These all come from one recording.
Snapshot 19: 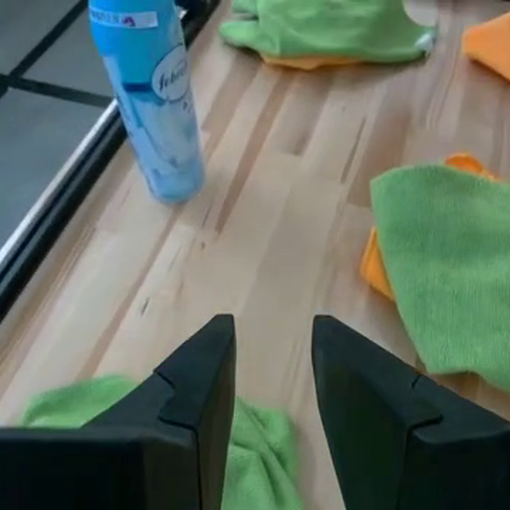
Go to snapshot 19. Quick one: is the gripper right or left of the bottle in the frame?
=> right
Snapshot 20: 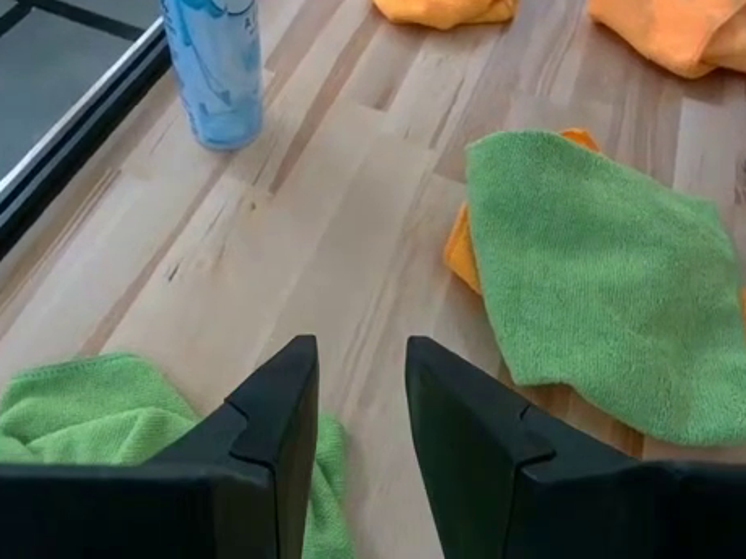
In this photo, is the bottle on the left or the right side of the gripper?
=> left
